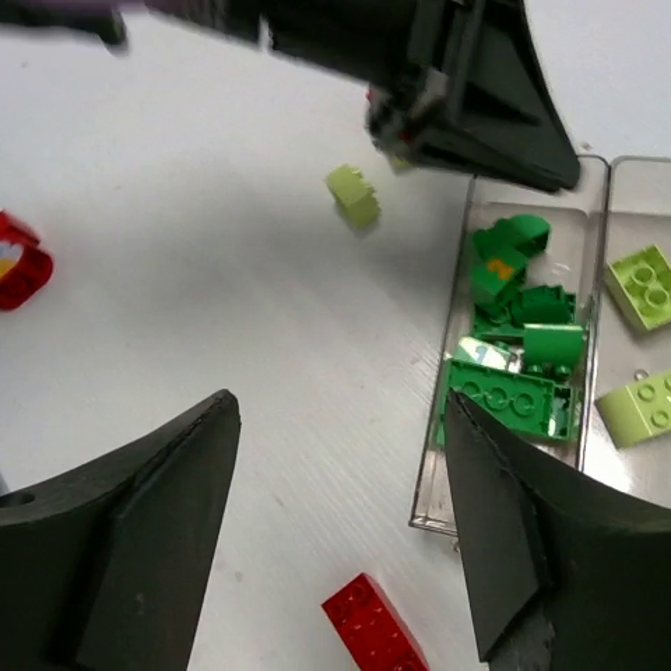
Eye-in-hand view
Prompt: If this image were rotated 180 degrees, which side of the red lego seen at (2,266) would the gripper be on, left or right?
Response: left

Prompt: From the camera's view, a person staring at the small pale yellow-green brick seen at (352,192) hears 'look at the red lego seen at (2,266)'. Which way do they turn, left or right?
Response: left

